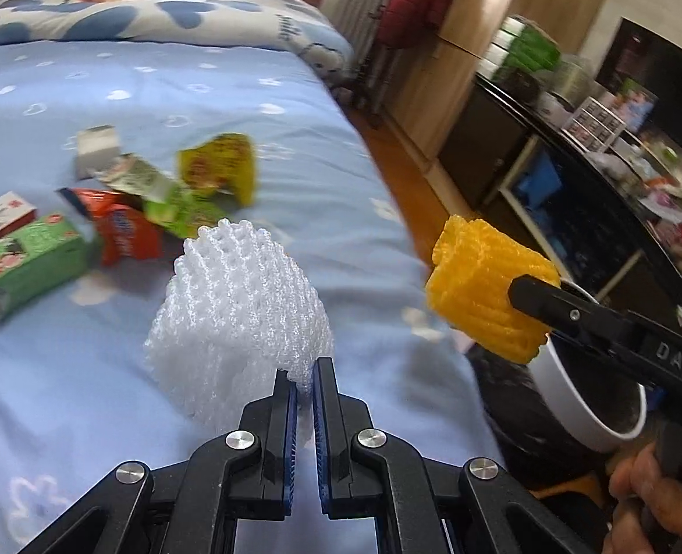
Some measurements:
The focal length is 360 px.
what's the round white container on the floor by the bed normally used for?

It looks like a bin, so it's normally used for holding trash.

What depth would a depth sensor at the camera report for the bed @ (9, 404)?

Judging by eye, the bed @ (9, 404) is 4.8 inches from the camera.

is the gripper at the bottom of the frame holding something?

Yes, its jaws are closed on a white foam net.

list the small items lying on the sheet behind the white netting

Small boxes and crumpled colorful wrappers

